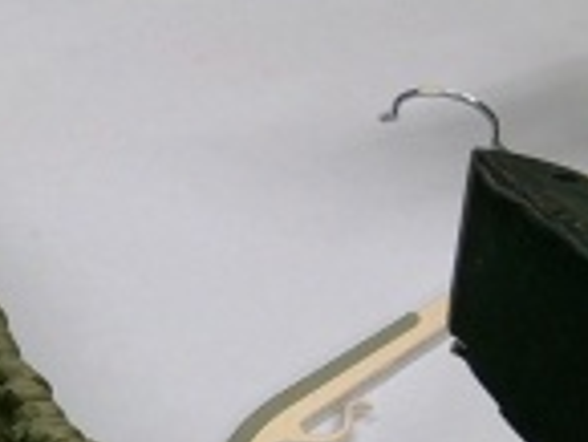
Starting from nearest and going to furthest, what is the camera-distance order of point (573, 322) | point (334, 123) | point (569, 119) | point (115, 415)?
point (573, 322)
point (115, 415)
point (334, 123)
point (569, 119)

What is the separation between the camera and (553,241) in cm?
9.2

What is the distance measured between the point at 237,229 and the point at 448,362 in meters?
0.093

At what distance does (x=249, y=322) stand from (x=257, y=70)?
0.170 m

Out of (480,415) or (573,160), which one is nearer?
(480,415)

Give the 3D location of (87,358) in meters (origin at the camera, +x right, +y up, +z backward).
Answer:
(-0.068, -0.045, -0.282)

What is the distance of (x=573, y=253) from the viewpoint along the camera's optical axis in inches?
3.49

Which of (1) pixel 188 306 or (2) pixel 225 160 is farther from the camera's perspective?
(2) pixel 225 160

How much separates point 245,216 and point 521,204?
10.14 inches

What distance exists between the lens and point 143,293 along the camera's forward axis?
30.9 cm

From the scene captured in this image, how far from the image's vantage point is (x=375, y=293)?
0.330 metres

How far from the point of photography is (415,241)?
14.04 inches

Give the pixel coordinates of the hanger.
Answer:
[350, 407]

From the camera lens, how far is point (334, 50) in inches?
18.32

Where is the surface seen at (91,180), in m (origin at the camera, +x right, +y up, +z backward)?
(-0.084, 0.017, -0.354)

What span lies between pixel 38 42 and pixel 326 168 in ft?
0.539

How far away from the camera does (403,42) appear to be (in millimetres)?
483

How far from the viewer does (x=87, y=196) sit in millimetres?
346
